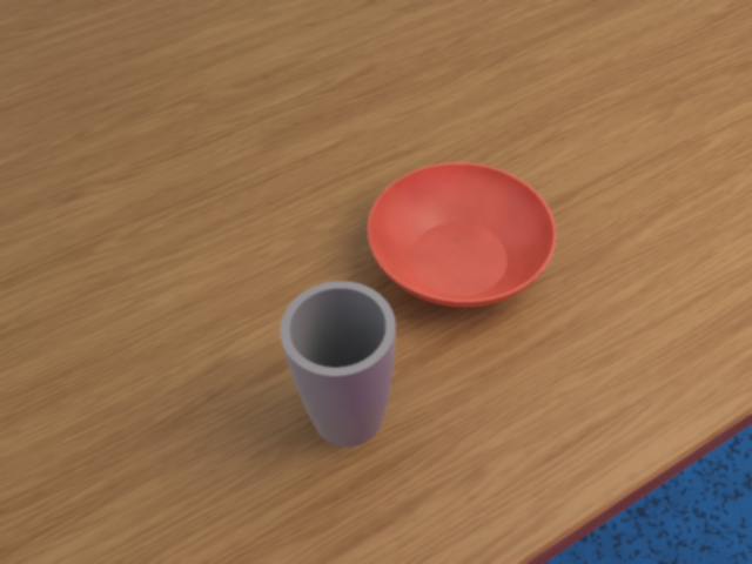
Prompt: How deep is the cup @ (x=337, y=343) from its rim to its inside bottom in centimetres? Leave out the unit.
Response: 8.5

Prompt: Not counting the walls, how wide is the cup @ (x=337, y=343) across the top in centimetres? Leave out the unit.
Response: 4.7

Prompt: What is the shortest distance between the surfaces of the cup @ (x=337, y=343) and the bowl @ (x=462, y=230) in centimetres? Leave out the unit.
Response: 5.1

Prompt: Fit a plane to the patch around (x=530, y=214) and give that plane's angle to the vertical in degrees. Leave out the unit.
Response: 36

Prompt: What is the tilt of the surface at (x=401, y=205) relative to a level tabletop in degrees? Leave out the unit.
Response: 50

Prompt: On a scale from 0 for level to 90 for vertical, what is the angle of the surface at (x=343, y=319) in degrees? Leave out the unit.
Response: 87

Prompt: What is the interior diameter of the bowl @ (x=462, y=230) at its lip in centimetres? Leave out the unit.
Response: 11.5

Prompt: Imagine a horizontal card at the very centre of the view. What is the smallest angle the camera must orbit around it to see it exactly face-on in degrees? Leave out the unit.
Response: 38

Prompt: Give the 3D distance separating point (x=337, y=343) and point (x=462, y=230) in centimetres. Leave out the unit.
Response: 14.8

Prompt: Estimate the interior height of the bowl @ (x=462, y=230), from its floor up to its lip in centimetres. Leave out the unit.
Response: 3.0

